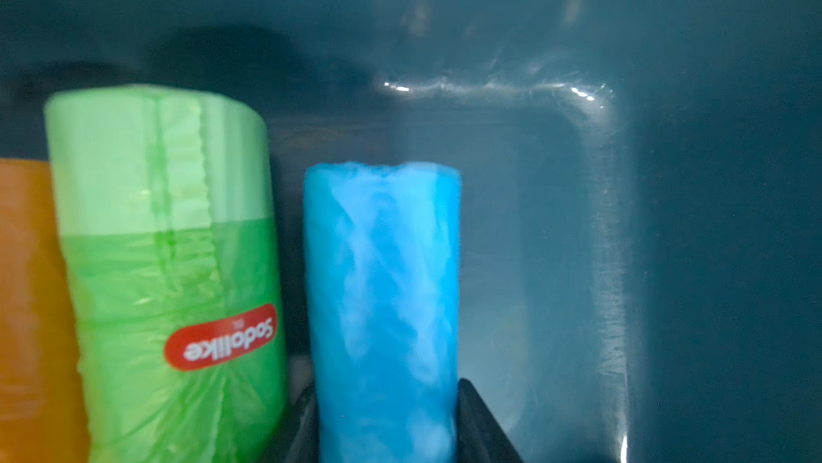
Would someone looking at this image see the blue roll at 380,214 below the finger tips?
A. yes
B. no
B
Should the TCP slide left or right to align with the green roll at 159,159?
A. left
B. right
A
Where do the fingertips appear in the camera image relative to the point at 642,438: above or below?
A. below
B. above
B
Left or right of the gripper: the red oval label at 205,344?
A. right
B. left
B
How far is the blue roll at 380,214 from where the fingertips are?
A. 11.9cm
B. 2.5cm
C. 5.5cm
C
